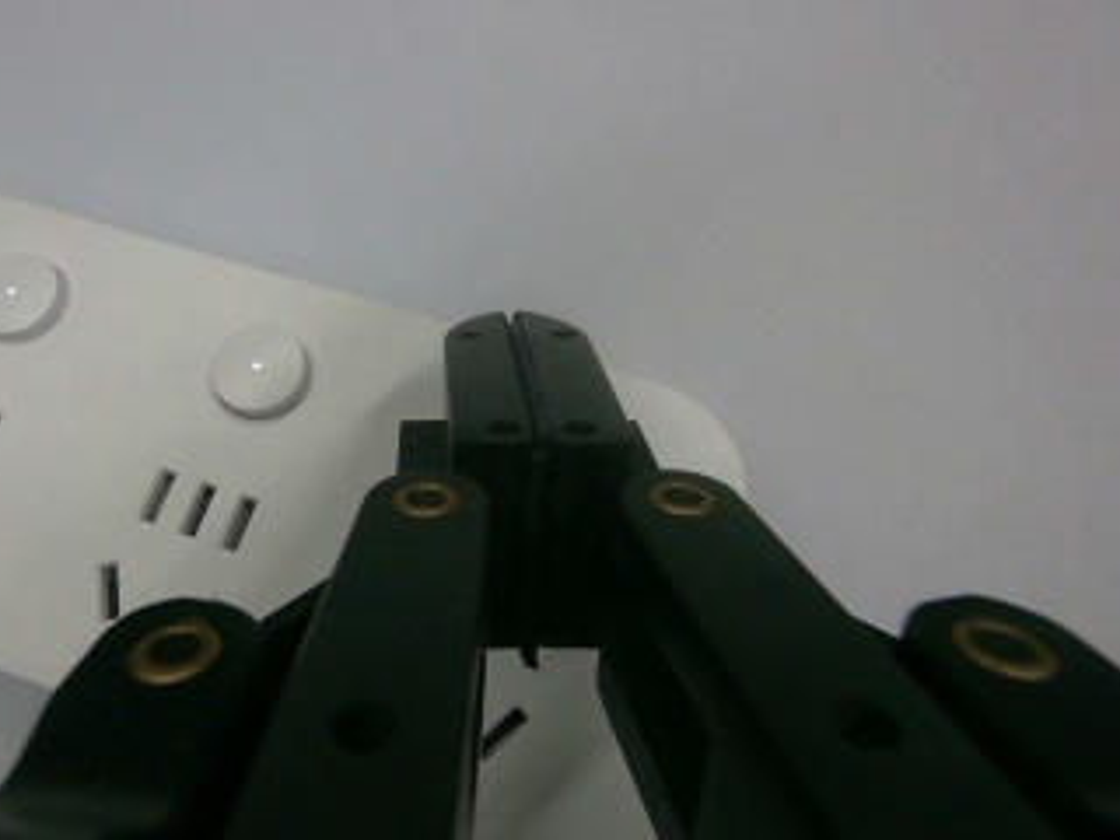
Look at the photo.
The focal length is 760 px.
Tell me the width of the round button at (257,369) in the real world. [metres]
0.015 metres

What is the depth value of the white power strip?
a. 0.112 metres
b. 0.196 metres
a

